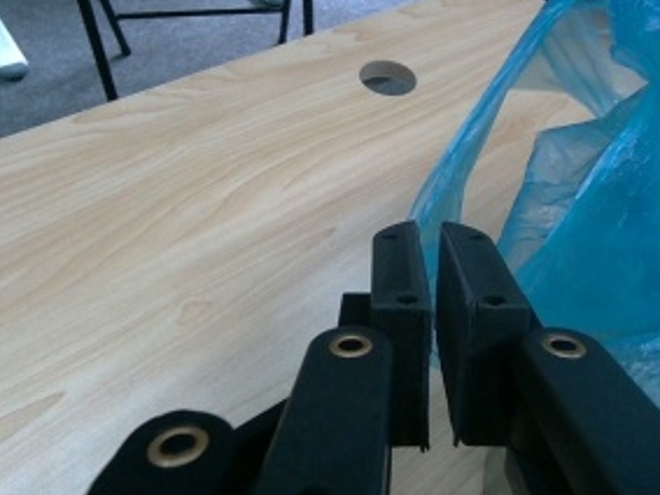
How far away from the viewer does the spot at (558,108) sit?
427 millimetres.
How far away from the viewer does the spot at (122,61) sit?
1409 millimetres.
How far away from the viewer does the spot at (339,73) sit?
436 millimetres.
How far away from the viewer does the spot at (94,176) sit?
353 millimetres.
